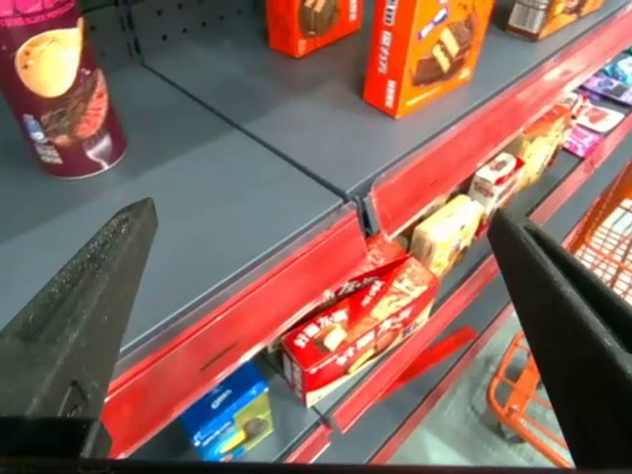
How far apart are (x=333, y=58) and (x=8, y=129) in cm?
29.7

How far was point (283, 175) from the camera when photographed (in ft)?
1.007

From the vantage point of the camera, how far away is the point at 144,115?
35.6 centimetres

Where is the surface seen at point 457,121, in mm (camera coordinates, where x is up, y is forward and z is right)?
(94, 367, 114)

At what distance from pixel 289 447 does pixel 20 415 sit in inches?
21.87

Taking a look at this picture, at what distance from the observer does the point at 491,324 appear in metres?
1.114

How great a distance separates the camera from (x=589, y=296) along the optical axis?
0.097 meters

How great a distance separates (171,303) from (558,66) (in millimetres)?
434

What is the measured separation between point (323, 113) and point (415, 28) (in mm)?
94

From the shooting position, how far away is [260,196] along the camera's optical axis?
293mm

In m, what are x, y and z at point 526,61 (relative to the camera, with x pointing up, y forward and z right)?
(0.168, 0.433, 0.199)

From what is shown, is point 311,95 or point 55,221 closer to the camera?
point 55,221

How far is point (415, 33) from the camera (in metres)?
0.311

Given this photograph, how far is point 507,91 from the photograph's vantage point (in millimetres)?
396

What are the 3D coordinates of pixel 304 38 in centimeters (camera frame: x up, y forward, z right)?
(19.1, 42.3, -1.3)

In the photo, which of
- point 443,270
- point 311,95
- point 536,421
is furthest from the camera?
point 536,421

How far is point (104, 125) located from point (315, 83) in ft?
0.627

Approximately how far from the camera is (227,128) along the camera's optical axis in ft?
1.135

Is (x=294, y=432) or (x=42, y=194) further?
(x=294, y=432)

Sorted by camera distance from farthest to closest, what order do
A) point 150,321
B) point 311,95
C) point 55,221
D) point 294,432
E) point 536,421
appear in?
1. point 536,421
2. point 294,432
3. point 311,95
4. point 55,221
5. point 150,321

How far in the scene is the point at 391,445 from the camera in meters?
0.933

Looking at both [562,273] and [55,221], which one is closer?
[562,273]

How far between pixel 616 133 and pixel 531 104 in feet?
2.733
